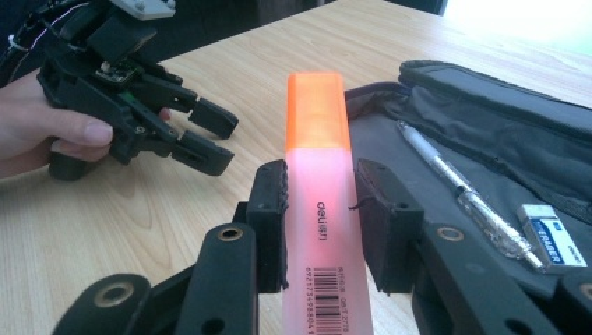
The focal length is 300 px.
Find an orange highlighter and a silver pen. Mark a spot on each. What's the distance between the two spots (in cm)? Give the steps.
Orange highlighter: pixel (326, 304), depth ≈ 7.9 cm
Silver pen: pixel (510, 243), depth ≈ 18.4 cm
Offset across the image ≈ 12.3 cm
Depth offset = 18.4 - 7.9 = 10.5 cm
Straight-line distance = √(offset across the image² + depth offset²) = √(12.3² + 10.5²) = 16.2 cm
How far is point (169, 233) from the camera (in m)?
0.22
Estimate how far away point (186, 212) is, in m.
0.23
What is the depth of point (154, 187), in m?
0.25
